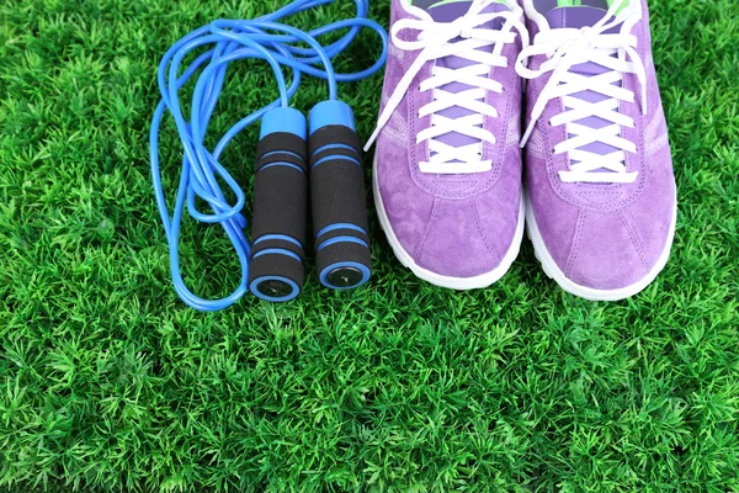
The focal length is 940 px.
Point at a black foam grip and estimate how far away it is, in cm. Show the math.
Position in the image: (280, 210)
Edges: (275, 296), (283, 133)
Apparent size = √((283 - 275)² + (296 - 133)²) = 163 px
Physical size ≈ 10.6 cm
Distance from the camera = focal length × physical size / apparent size = 940 × 10.6 / 163 = 61.1 cm
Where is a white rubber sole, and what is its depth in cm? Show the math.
Position in the image: (437, 276)
Edges: (379, 223), (506, 271)
Apparent size = √((506 - 379)² + (271 - 223)²) = 136 px
Physical size ≈ 9.1 cm
Distance from the camera = focal length × physical size / apparent size = 940 × 9.1 / 136 = 62.9 cm
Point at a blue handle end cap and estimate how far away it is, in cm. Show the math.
Position in the image: (331, 115)
Edges: (310, 117), (352, 114)
Apparent size = √((352 - 310)² + (117 - 114)²) = 42 px
Physical size ≈ 2.9 cm
Distance from the camera = focal length × physical size / apparent size = 940 × 2.9 / 42 = 64.9 cm
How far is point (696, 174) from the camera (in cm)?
69.0
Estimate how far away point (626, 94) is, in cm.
63.8
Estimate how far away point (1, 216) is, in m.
0.67
